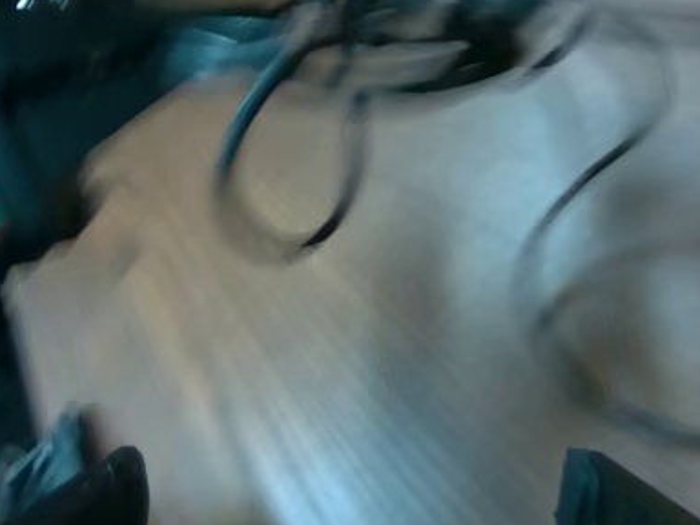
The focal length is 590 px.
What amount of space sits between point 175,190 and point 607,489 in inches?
18.37

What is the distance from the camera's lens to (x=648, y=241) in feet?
0.726

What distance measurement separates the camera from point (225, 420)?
13.82 inches

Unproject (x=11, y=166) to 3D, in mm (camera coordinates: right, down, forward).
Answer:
(-90, -26, 159)

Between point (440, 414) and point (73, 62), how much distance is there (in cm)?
19.1

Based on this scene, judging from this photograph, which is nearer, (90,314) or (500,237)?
(500,237)

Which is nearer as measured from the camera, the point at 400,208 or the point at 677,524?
the point at 677,524

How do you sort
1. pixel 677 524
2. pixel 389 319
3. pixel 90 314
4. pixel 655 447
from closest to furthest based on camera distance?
pixel 677 524, pixel 655 447, pixel 389 319, pixel 90 314

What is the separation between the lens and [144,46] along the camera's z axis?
6.32 inches

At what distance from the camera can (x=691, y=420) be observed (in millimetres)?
191

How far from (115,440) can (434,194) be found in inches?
11.58

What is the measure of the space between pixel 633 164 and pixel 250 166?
0.894ft

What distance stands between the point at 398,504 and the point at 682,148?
0.609 ft

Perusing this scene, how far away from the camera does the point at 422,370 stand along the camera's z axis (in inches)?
10.63

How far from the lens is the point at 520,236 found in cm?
26.0

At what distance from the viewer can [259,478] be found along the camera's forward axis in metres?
0.315

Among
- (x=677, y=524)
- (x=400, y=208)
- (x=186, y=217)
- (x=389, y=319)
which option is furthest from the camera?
(x=186, y=217)

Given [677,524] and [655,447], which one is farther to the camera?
[655,447]

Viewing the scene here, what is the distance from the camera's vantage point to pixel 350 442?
0.283 m

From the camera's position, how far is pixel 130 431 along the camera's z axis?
0.418m

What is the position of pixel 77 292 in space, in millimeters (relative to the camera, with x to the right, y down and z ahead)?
(-258, 29, 566)

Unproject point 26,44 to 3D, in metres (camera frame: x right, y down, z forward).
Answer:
(-0.082, -0.055, 0.150)

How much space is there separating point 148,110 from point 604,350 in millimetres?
177
